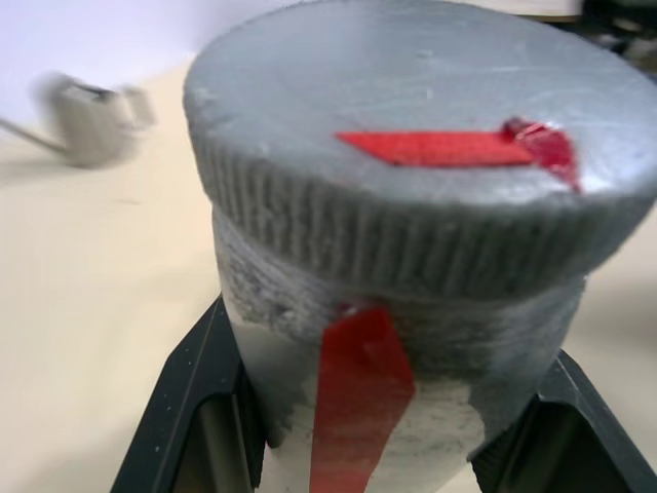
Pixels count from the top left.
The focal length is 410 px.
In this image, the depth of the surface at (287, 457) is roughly 0.07m.
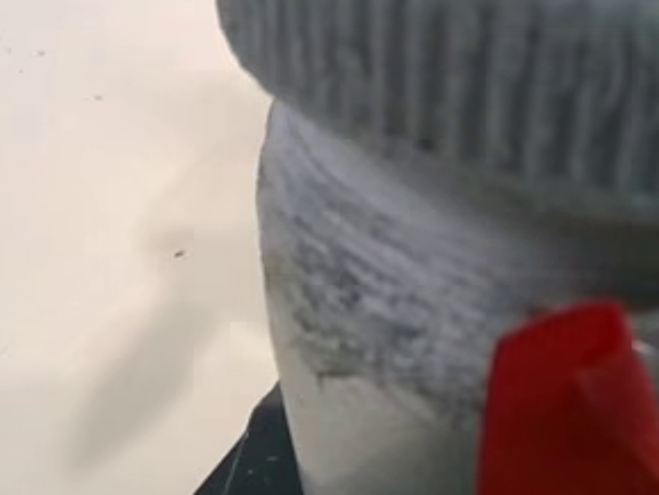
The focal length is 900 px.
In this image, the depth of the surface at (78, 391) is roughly 0.29m.
